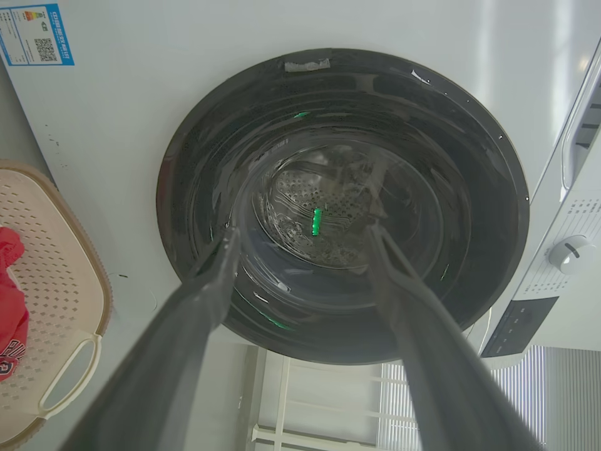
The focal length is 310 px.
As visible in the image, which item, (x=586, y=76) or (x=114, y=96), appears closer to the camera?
(x=586, y=76)

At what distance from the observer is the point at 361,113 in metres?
0.350

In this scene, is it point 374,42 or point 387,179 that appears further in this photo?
point 387,179

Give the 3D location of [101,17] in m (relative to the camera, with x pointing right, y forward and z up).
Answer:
(-0.240, 0.355, 0.250)

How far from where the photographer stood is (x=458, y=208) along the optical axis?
0.384m

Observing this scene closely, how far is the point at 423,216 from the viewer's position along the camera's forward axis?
1.410 feet

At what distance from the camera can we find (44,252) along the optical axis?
0.430 meters

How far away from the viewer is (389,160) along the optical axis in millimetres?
418

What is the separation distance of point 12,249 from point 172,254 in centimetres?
20.6

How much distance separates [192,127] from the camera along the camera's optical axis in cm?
37.8

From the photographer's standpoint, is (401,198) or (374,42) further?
(401,198)

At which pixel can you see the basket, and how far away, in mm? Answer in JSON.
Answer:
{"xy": [56, 250], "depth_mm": 425}

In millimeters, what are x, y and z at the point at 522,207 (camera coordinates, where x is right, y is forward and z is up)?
(265, 353, 21)

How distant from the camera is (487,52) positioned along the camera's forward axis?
306 mm

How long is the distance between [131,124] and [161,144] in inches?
1.86

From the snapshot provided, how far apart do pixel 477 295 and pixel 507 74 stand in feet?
0.929

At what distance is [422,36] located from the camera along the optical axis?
0.303 metres
